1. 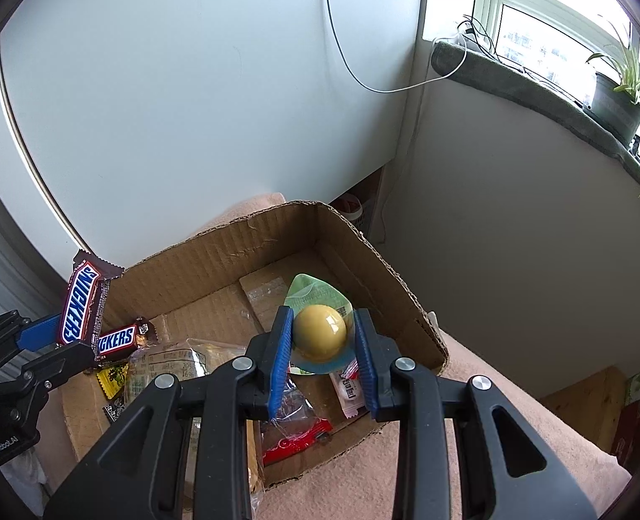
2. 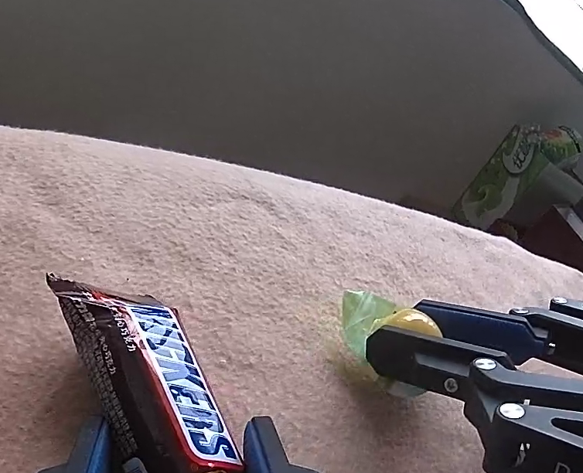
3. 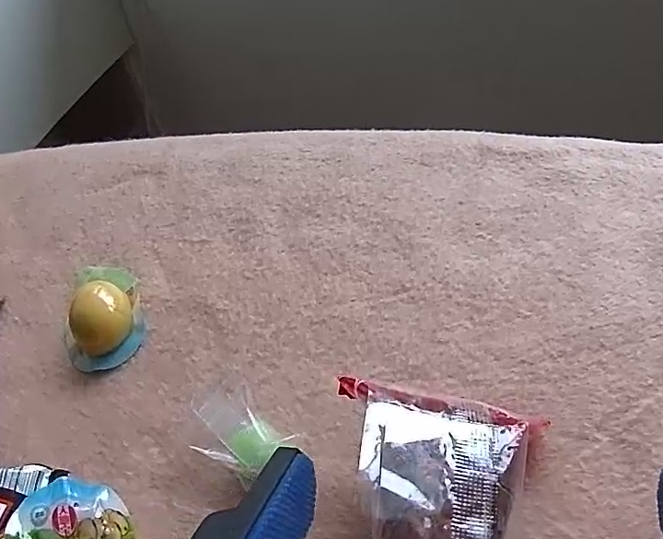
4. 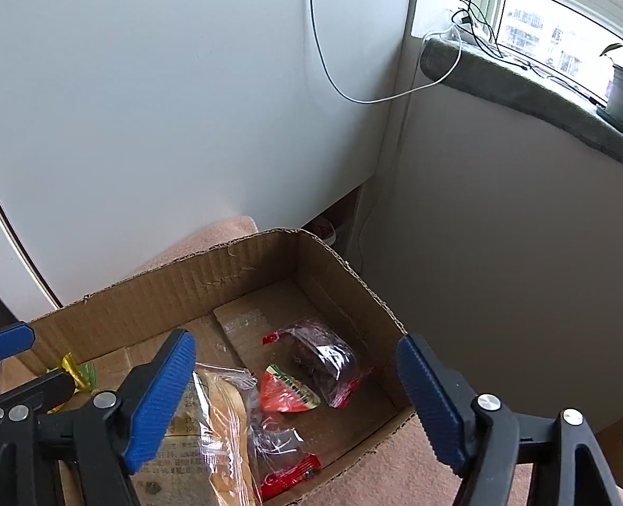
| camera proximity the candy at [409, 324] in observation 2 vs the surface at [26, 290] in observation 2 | The surface at [26, 290] in observation 2. |
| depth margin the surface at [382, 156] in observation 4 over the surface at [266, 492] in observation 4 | 19 inches. |
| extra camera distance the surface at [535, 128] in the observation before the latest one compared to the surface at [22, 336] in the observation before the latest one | 18 inches. |
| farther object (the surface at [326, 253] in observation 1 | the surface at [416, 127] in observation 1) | The surface at [416, 127] in observation 1. |
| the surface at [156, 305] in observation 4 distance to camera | 9 inches. |
